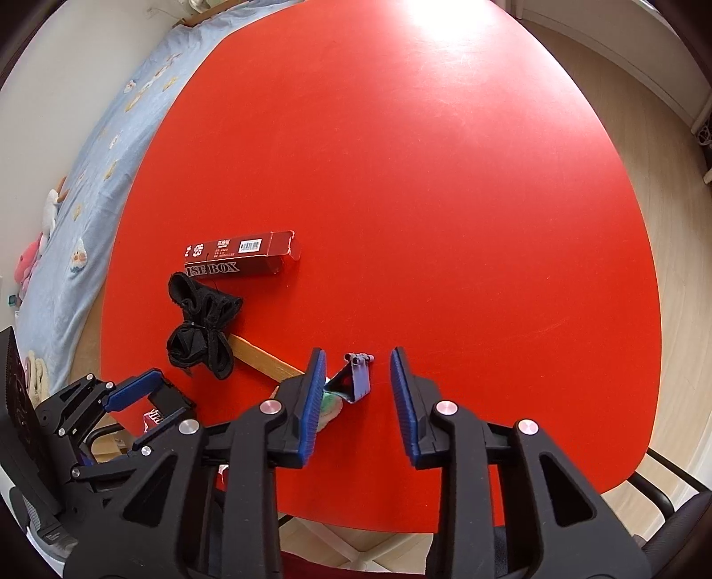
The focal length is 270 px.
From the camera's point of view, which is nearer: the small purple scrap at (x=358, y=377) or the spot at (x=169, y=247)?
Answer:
the small purple scrap at (x=358, y=377)
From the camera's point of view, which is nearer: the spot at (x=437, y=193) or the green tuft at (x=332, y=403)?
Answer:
the green tuft at (x=332, y=403)
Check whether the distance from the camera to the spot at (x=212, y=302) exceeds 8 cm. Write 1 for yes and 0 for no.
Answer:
1
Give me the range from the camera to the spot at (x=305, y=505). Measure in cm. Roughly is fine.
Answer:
roughly 13 cm
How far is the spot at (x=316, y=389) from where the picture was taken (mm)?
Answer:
roughly 91 mm
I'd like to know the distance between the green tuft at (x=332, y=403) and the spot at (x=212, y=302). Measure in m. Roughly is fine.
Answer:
roughly 0.09 m
